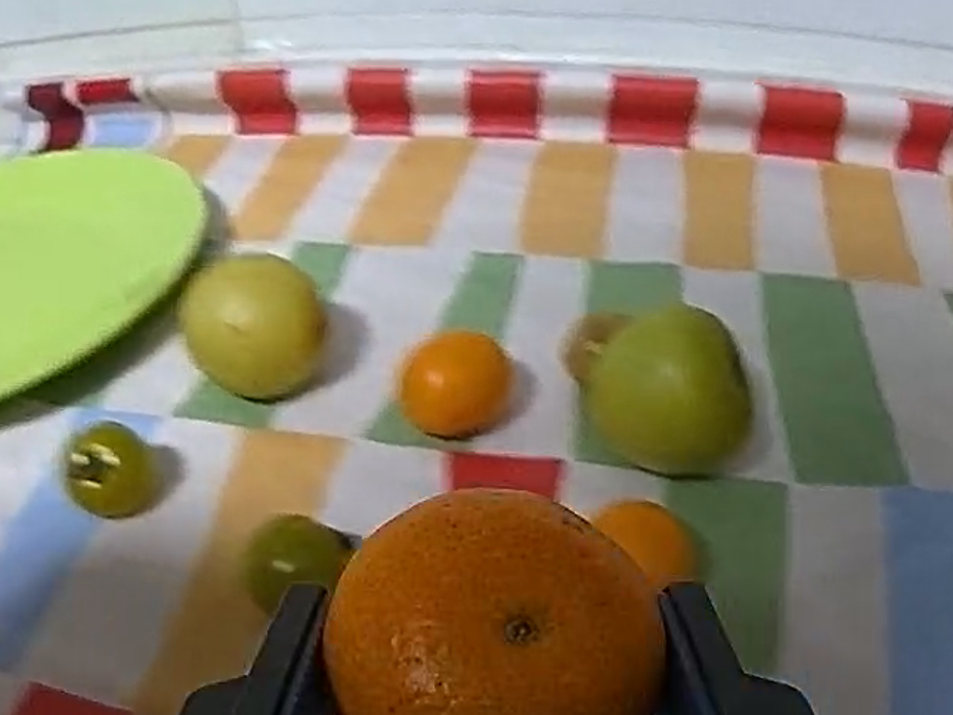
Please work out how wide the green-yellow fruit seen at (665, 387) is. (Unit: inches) 1.8 in wide.
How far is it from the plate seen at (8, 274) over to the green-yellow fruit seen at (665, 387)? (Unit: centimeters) Approximately 30.2 cm.
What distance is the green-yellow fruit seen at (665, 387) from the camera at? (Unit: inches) About 9.9 in from the camera.
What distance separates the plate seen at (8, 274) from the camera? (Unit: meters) Close to 0.375 m.
